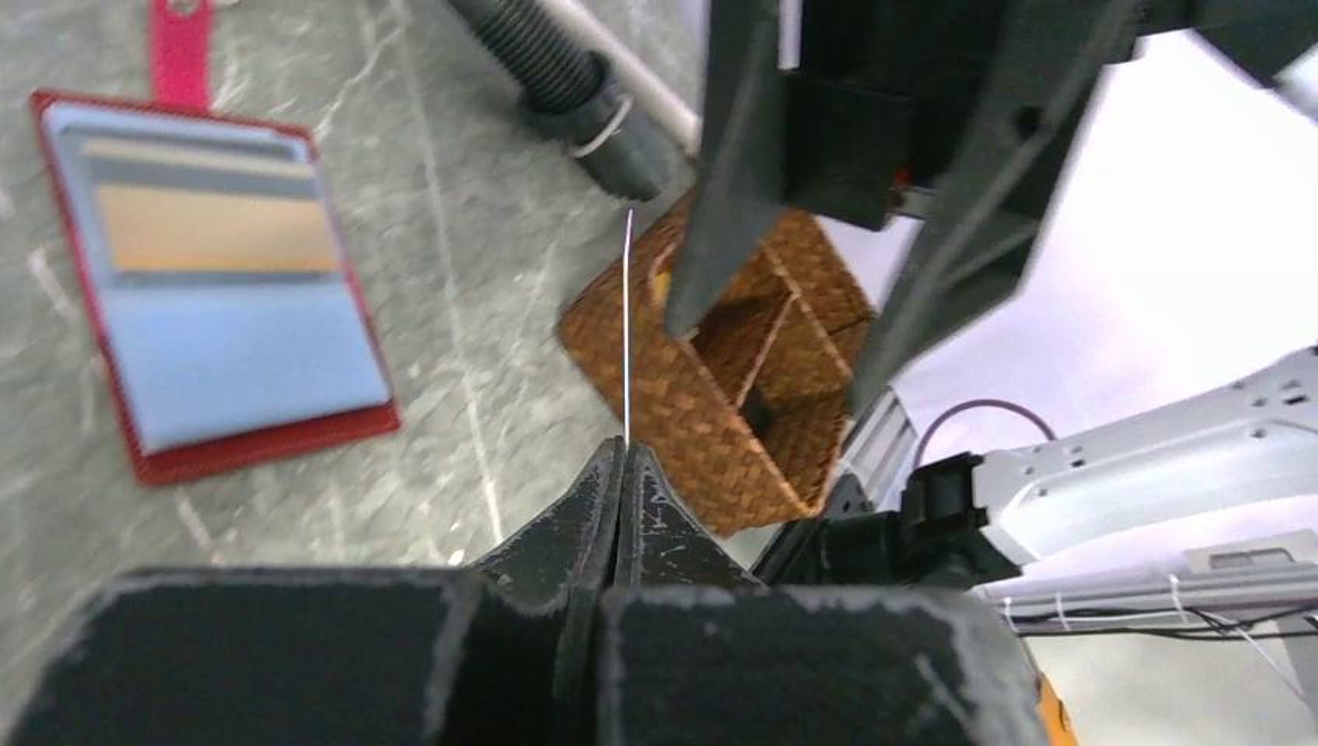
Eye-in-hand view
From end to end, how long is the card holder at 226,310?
15.6 cm
